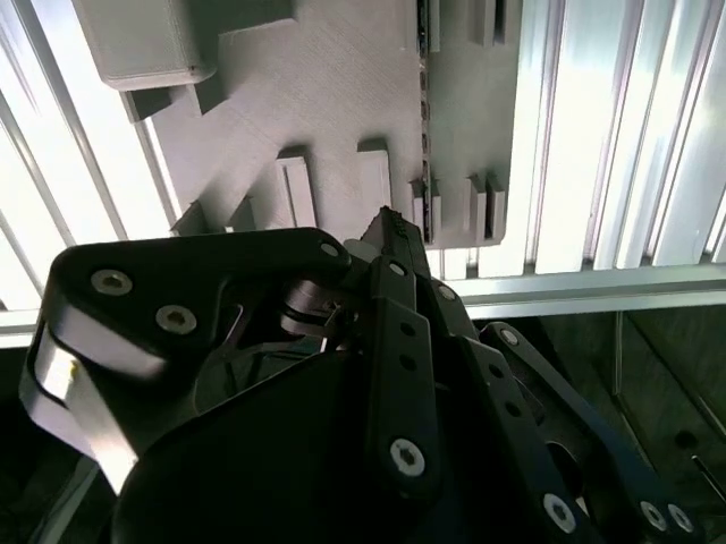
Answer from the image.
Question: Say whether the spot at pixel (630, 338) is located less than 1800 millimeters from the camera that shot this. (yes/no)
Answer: yes

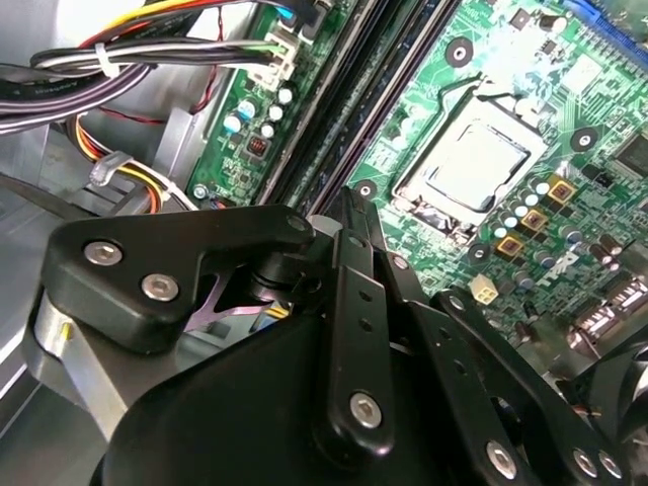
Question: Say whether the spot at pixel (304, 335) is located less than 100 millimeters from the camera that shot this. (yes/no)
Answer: yes

